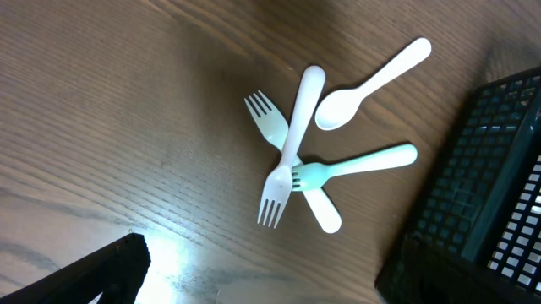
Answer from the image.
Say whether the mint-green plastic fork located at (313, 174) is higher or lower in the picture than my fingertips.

higher

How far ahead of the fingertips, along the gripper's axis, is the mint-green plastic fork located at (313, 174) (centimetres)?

15.8 cm

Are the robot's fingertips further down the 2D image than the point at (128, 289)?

no

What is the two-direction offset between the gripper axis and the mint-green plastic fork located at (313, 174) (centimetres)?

4.0 cm to the right / 6.4 cm down

